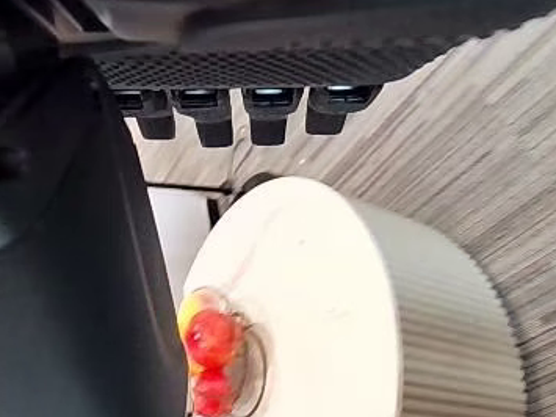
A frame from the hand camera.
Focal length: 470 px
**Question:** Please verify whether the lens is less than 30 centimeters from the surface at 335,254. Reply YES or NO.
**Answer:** NO.

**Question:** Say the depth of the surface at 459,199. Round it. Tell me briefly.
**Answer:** The surface at 459,199 is at a depth of 86 centimeters.

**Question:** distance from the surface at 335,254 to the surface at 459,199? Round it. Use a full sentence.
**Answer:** The 3D distance between the surface at 335,254 and the surface at 459,199 comes to 33 centimeters.

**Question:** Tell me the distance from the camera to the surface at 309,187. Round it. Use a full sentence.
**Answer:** The distance between the lens and the surface at 309,187 is 73 centimeters.

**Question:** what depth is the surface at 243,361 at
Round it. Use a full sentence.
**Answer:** The surface at 243,361 has a depth from the camera of 67 centimeters.

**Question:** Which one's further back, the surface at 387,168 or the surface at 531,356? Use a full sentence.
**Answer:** Checking the surface at 387,168 against the surface at 531,356, the farther from the camera turns out to be the surface at 387,168.

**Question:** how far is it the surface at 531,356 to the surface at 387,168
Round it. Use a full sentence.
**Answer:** Measured in 3D, the distance from the surface at 531,356 to the surface at 387,168 is 46 centimeters.

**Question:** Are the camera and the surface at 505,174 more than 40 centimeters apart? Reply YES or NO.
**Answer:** YES.

